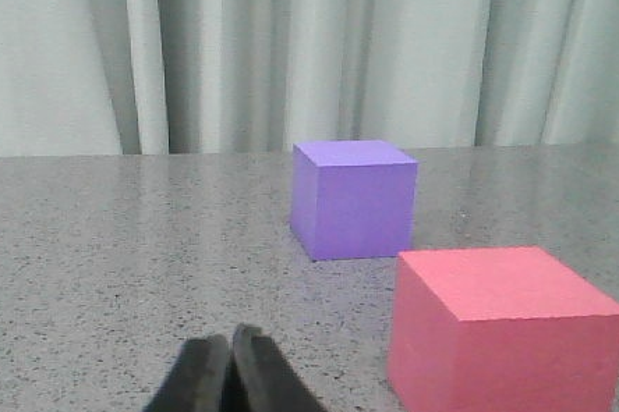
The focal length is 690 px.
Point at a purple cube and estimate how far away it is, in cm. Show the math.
Location: (354, 185)
Edge pixels: (293, 200), (413, 200)
Size in pixels = 413 - 293 = 120 px
Physical size ≈ 7.6 cm
Distance from the camera = focal length × physical size / size in pixels = 690 × 7.6 / 120 = 43.7 cm
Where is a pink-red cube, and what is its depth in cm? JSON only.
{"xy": [509, 344], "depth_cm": 23.2}
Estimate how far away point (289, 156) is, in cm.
65.2
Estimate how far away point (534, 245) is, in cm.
45.0
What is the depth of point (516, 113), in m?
0.687
